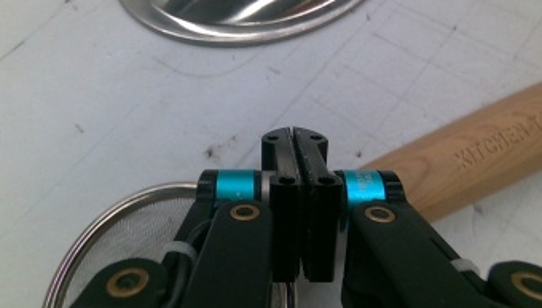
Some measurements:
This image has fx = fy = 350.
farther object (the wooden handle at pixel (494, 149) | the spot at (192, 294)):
The wooden handle at pixel (494, 149).
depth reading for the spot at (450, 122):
123 millimetres.
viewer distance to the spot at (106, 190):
123 millimetres.
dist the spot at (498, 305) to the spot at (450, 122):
85 millimetres.
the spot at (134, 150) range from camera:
129 millimetres.
